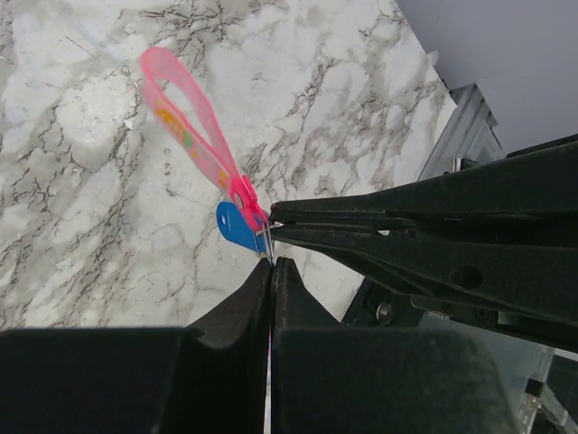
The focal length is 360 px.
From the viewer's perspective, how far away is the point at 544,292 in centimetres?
10.1

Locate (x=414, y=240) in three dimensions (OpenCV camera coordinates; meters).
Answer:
(0.043, 0.007, 0.125)

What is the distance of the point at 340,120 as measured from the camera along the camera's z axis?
42.3 centimetres

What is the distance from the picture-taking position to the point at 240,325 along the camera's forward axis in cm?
7.7

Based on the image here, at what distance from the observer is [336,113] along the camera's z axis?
0.419m

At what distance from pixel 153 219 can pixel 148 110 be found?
93mm

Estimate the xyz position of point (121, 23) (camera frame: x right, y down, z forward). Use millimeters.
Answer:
(-141, -162, 288)

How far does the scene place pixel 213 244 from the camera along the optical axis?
13.21 inches

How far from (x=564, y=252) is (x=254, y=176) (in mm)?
289

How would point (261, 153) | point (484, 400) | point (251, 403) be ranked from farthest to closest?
point (261, 153)
point (251, 403)
point (484, 400)

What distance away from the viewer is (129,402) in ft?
0.095

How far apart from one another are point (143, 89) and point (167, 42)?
0.163 ft

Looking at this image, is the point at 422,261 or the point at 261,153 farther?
the point at 261,153

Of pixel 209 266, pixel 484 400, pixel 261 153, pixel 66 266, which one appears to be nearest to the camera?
pixel 484 400

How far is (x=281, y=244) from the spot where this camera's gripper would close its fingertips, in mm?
229

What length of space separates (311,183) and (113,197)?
0.664 ft

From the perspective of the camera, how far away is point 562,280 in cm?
9.8

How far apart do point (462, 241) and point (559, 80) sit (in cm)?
54.4

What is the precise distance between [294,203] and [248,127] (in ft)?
0.749

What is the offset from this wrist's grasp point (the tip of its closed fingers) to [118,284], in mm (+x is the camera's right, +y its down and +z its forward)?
(-136, 33, 140)

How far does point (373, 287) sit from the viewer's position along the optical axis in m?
0.445

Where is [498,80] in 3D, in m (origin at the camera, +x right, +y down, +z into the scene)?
(0.321, -0.219, 0.546)

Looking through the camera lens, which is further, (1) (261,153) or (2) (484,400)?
(1) (261,153)

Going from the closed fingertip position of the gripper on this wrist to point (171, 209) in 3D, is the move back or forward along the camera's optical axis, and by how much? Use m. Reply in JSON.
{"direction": "forward", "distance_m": 0.163}

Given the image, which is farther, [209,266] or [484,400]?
[209,266]

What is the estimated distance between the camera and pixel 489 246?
11.2 cm

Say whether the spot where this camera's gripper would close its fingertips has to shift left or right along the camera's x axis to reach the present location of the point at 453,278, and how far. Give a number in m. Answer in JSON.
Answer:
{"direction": "right", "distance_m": 0.061}
